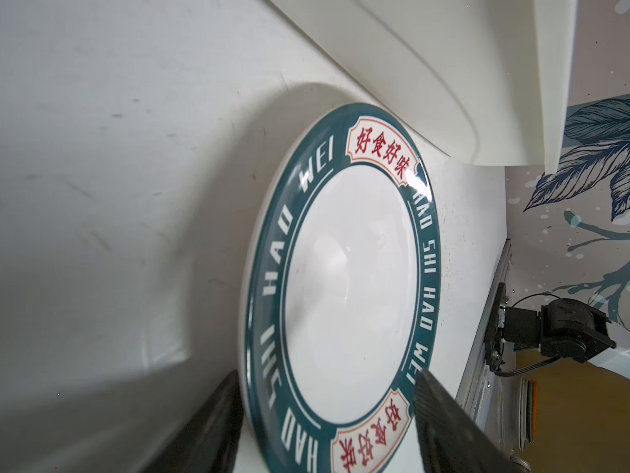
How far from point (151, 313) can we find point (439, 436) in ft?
0.29

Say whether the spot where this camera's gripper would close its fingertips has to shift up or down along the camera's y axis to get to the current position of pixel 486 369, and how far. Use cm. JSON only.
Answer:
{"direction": "down", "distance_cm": 16.4}

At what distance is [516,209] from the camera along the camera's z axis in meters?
0.69

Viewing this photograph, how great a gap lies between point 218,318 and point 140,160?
5.1 centimetres

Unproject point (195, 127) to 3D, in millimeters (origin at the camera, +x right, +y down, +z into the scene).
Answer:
(-35, -30, 81)

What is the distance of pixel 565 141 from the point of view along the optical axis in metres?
0.58

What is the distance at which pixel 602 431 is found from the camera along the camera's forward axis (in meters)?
0.71

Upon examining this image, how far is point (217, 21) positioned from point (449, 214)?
274 mm

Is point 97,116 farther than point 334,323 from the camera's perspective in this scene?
No

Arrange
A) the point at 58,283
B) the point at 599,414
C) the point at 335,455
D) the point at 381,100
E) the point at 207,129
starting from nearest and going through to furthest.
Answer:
the point at 58,283, the point at 207,129, the point at 335,455, the point at 381,100, the point at 599,414

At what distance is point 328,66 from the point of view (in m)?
0.13

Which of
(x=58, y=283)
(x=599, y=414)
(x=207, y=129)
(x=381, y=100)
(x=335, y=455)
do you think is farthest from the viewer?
(x=599, y=414)

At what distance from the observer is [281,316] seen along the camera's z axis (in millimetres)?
103

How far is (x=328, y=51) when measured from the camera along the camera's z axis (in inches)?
4.63

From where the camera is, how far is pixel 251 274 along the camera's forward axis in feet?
0.27

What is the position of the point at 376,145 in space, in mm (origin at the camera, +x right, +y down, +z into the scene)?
(34, -47, 145)

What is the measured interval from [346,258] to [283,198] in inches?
2.18

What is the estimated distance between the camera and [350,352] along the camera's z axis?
141 millimetres

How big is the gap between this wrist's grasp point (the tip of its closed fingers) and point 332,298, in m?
0.04

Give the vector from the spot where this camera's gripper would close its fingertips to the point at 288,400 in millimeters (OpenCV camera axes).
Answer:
(-14, 9, 8)

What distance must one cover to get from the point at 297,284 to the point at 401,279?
0.10m

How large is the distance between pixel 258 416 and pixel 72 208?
7.1 centimetres

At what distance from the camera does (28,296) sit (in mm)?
60

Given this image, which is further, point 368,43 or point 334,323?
point 334,323

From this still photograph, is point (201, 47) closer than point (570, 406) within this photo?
Yes

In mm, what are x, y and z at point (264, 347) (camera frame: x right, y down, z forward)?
(-16, 34, 90)

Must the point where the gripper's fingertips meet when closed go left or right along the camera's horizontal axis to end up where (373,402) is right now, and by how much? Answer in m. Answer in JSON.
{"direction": "right", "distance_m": 0.031}
